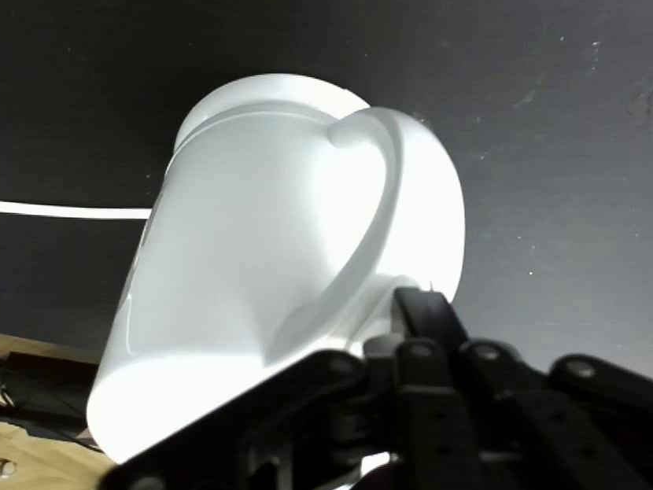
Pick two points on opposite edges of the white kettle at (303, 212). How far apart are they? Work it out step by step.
Actual size ≈ 13.5 cm
Opposite edges: (121, 297), (443, 147)
Apparent size = √((443 - 121)² + (297 - 147)²) = 355 px
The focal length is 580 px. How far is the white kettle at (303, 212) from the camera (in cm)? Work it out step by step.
Distance = focal length · actual size / apparent size = 580 · 13.5 / 355 = 22.1 cm
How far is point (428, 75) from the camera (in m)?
0.30
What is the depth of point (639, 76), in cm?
29.0
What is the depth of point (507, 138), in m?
0.32
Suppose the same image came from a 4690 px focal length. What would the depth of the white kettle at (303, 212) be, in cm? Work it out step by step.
Distance = focal length · actual size / apparent size = 4690 · 13.5 / 355 = 178.4 cm
